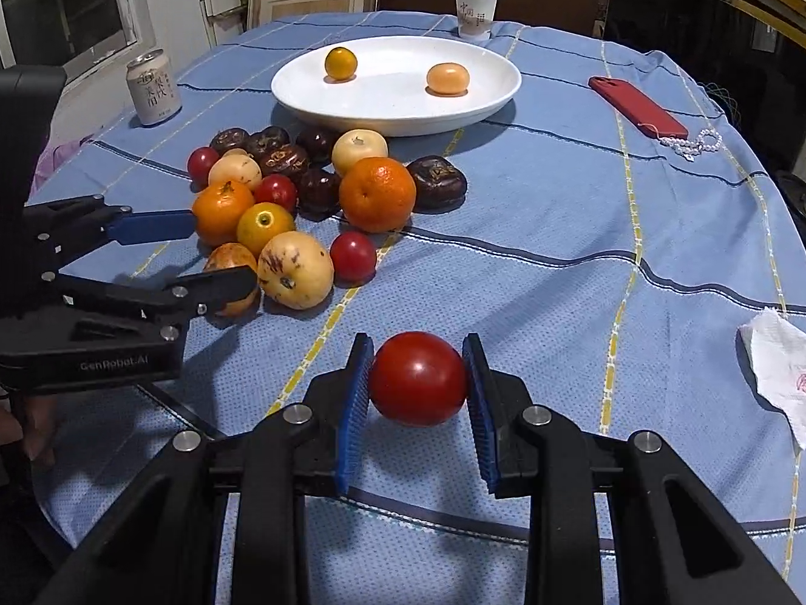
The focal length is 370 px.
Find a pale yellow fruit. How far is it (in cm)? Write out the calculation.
Location: (296, 273)
Opposite edges: (262, 249), (329, 291)
Size in pixels = sqrt((329 - 262)^2 + (291 - 249)^2) = 79 px
Real size: about 4.1 cm
Depth = focal length * real size / size in pixels = 370 * 4.1 / 79 = 19.2 cm
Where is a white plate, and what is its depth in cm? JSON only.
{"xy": [387, 98], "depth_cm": 36.0}
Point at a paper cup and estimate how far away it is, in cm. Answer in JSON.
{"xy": [475, 4], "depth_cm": 49.4}
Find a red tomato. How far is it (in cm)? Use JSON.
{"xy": [417, 377], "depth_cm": 10.0}
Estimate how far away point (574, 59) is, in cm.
50.9
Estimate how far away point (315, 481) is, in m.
0.065
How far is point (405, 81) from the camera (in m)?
0.394
